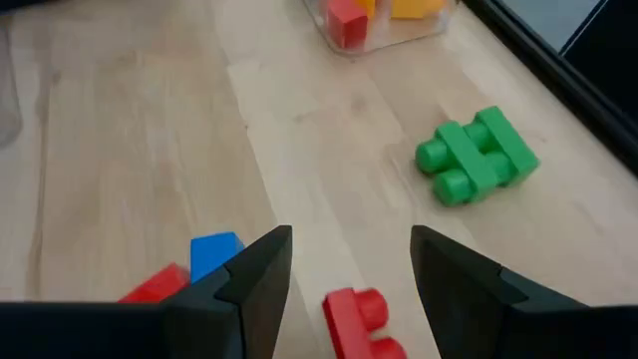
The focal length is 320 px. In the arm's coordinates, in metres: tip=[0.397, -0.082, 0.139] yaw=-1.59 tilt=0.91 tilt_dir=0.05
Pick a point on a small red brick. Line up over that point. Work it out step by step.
Small red brick: at (359, 319)
Going straight down, the gripper lands at: (352, 302)
Offset right in the image ≈ 0.003 m
Offset up in the image ≈ -0.010 m
Image right, in the arm's axes = (cos(yaw), sin(yaw)) = (cos(-1.59), sin(-1.59)) = (-0.019, -1.000)
Image up, in the arm's axes = (-sin(yaw), cos(yaw)) = (1.000, -0.019)
Move = offset right × image right + offset up × image up = 0.003 × (-0.019, -1.000) + (-0.010) × (1.000, -0.019) = (-0.010, -0.003) m
New position = tip + move = (0.397, -0.082) + (-0.010, -0.003) = (0.387, -0.085) m
Distance to move = √((-0.010)² + (-0.003)²) = 0.010 m
Lined up already (within 0.02 m)? 0.010 < 0.02, so yes
